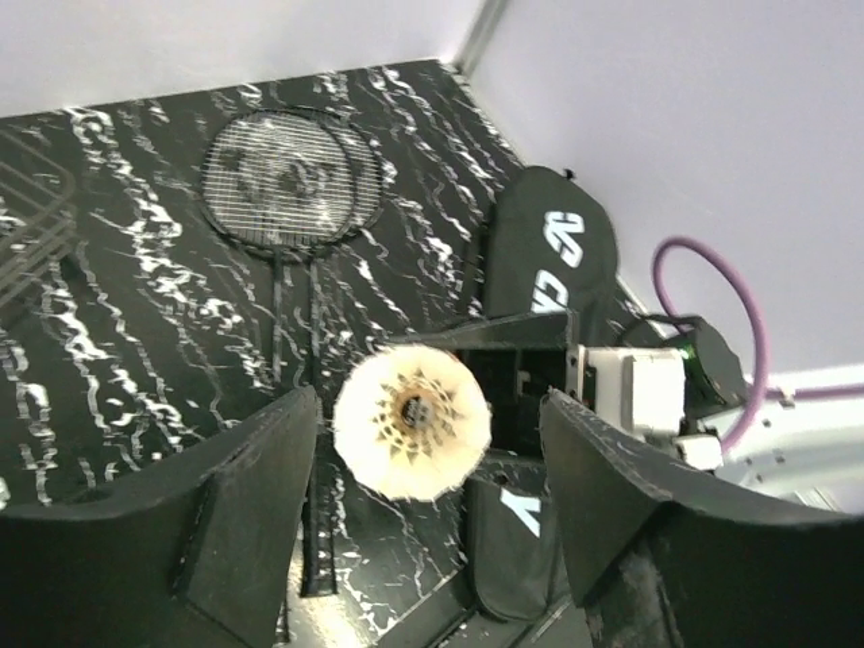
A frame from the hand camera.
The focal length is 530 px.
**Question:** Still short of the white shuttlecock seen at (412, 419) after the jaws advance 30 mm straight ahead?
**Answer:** Yes

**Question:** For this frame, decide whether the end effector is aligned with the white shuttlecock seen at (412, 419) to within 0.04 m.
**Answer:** No

